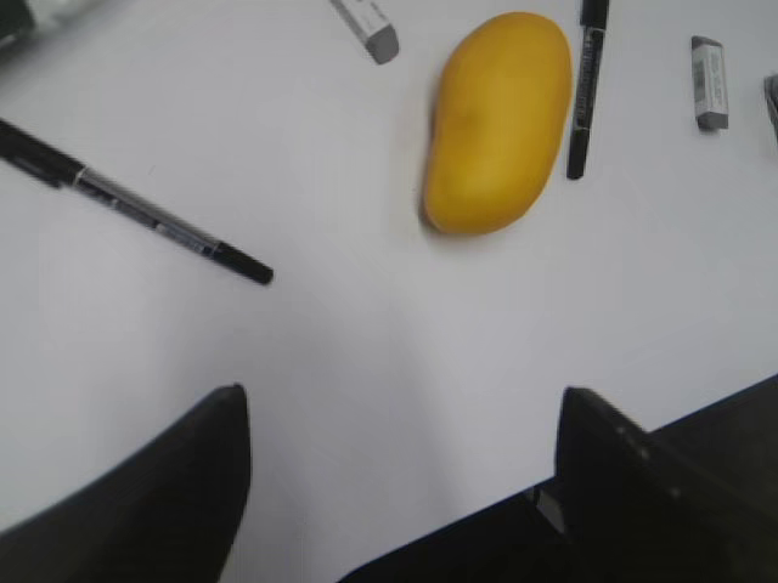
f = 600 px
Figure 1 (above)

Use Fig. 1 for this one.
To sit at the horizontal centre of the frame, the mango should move left.
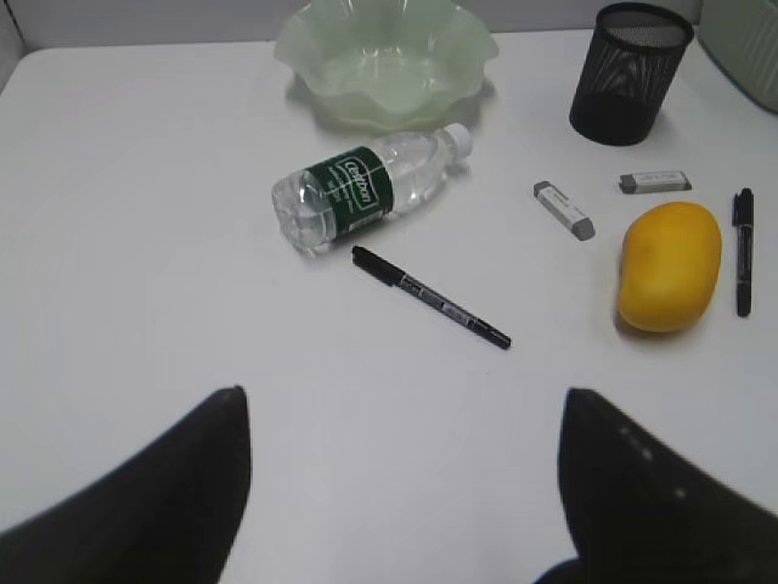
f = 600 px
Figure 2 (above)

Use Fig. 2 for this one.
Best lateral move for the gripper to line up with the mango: right.
